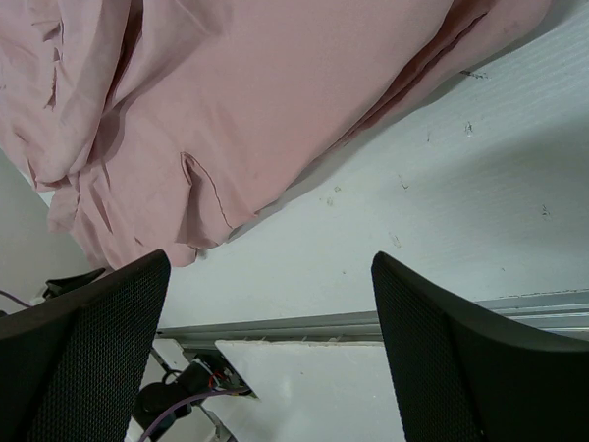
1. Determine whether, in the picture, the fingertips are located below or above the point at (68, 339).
above
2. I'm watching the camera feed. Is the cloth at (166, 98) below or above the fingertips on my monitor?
above
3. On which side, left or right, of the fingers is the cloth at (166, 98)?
left
